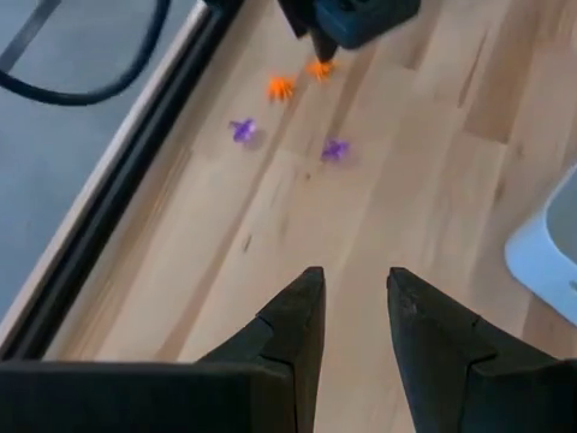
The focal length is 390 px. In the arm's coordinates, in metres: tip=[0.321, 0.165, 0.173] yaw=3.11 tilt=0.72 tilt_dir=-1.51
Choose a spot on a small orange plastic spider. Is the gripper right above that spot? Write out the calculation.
Small orange plastic spider: pixel (280, 84)
Spot straight below the gripper: (360, 337)
Error right in the image: about -0.064 m
Error up in the image: about 0.213 m
Image right, in the arm's axes = (cos(yaw), sin(yaw)) = (cos(3.11), sin(3.11)) = (-1.000, 0.032)
Image up, in the arm's axes = (-sin(yaw), cos(yaw)) = (-0.032, -1.000)
Move = error right * image right + error up * image up = -0.064 * (-1.000, 0.032) + 0.213 * (-0.032, -1.000) = (0.057, -0.215) m
New position = tip + move = (0.321, 0.165) + (0.057, -0.215) = (0.378, -0.050) m
Length of the move = sqrt(0.057^2 + (-0.215)^2) = 0.222 m
Lined up (within 0.02 m)? 0.222 >= 0.02, so no
